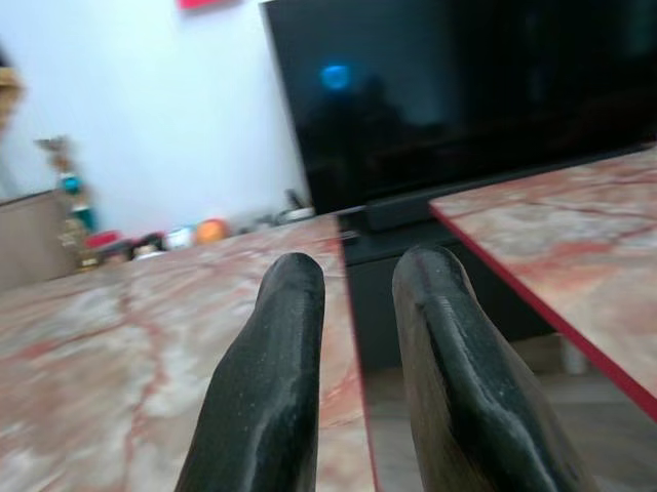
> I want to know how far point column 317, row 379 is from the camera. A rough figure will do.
I'd estimate 6 cm.
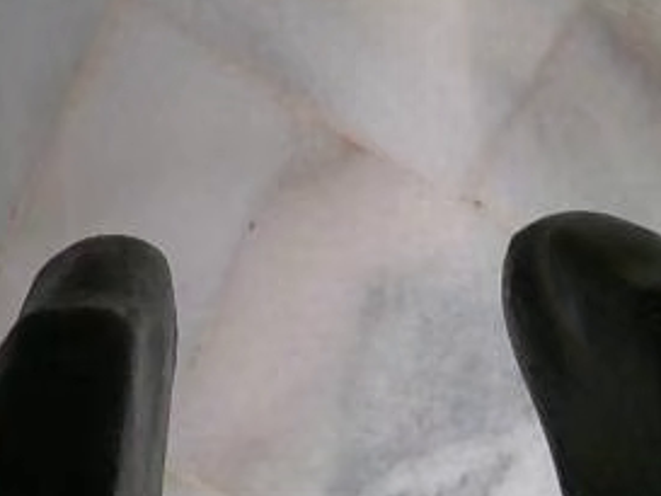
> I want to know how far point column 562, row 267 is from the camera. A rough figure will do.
I'd estimate 9 cm.
